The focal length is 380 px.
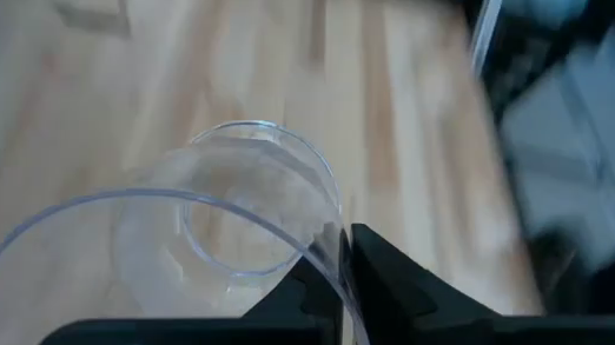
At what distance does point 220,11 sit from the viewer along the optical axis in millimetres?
485

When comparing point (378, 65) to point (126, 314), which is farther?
point (378, 65)

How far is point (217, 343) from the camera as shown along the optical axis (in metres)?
0.035

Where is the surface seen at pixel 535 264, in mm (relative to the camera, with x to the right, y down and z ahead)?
(247, 100, 408)

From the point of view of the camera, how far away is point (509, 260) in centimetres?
41.3

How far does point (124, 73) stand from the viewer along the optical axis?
0.390 m

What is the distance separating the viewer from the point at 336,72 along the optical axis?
491 mm

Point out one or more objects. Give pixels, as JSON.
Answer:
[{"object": "small clear glass cup", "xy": [229, 237]}]

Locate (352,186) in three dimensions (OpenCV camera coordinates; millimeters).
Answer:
(48, 15, 402)

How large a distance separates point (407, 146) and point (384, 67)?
13.3cm

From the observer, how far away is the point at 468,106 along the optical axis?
0.538 m

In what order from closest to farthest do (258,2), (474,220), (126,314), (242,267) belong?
(126,314) < (242,267) < (474,220) < (258,2)

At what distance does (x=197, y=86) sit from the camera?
40.9 centimetres

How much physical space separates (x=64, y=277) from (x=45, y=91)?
0.181m

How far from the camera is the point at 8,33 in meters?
0.373

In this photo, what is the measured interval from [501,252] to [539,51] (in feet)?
1.610

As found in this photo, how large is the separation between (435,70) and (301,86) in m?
0.227

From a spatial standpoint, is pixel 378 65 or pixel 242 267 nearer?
pixel 242 267
